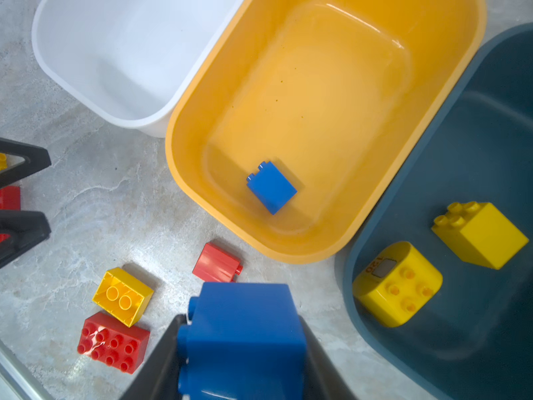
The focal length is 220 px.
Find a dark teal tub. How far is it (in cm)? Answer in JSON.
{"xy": [487, 343], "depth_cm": 19.2}
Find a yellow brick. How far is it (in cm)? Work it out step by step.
Pixel: (398, 282)
Endpoints: (369, 311), (424, 257)
Size in the image = sqrt((424 - 369)**2 + (311 - 257)**2) = 77 px
Actual size ~ 5.9 cm
Distance = focal length * actual size / size in the image = 220 * 5.9 / 77 = 16.9 cm
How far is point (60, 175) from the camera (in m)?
0.264
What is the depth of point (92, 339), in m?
0.226
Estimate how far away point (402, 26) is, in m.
0.206
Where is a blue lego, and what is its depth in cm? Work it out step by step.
Pixel: (243, 340)
Endpoints: (177, 341), (306, 341)
Size in the image = 306 - 177 = 129 px
Actual size ~ 4.3 cm
Distance = focal length * actual size / size in the image = 220 * 4.3 / 129 = 7.3 cm
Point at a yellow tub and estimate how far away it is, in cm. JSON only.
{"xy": [320, 86], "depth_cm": 23.0}
